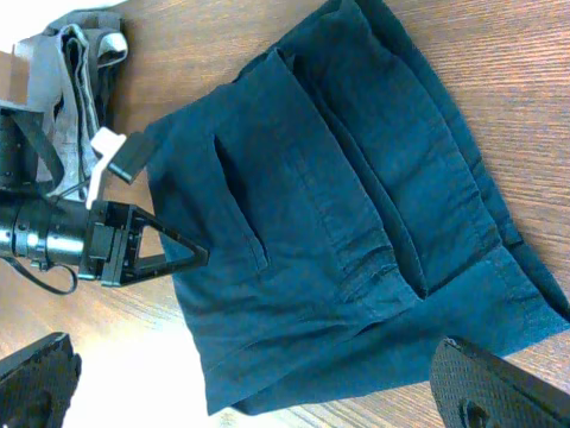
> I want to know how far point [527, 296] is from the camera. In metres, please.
0.236m
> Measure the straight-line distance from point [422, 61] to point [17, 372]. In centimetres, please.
29.1cm
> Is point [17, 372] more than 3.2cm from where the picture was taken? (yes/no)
yes
